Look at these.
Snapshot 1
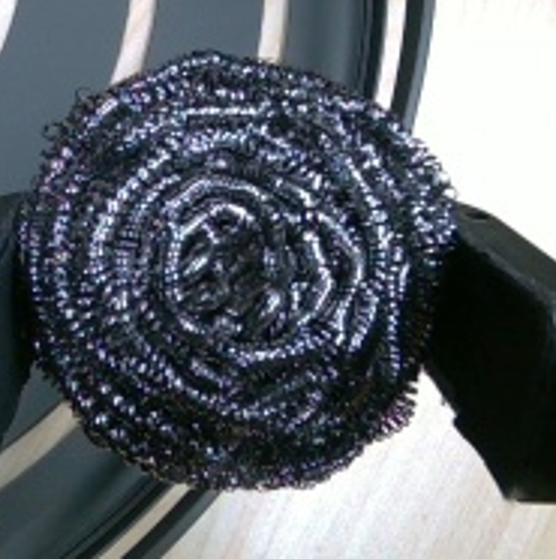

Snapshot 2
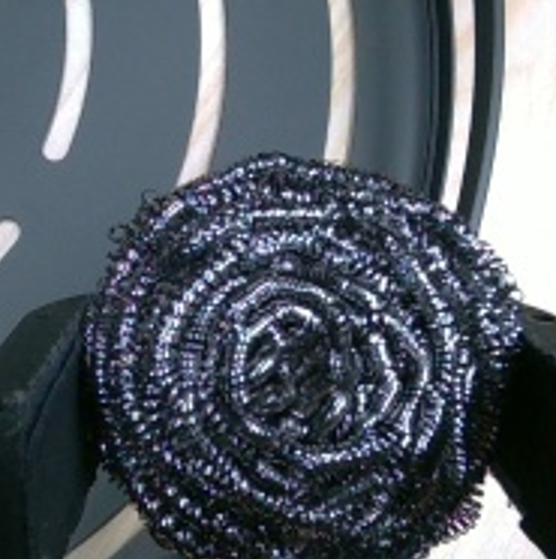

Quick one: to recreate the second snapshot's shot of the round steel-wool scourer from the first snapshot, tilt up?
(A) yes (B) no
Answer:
(A) yes
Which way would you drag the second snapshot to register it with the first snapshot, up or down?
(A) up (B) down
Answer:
(A) up
